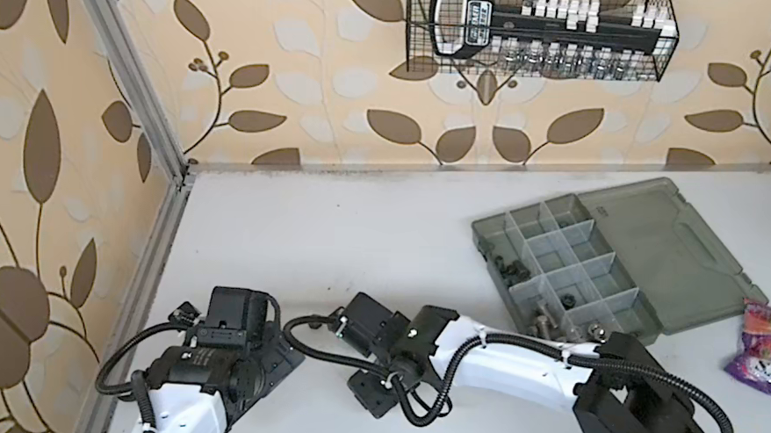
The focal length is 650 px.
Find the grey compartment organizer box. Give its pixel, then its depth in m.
(642, 252), 1.090 m
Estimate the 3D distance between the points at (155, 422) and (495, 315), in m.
0.60
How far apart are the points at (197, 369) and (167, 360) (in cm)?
3.0
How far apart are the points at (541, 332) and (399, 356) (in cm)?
35.0
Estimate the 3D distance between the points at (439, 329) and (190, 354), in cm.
25.0
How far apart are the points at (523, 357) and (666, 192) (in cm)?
68.4
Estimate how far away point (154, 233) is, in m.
1.20
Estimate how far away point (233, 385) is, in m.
0.59
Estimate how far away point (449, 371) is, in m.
0.64
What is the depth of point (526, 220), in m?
1.12
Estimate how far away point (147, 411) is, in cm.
52.7
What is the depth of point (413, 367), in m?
0.69
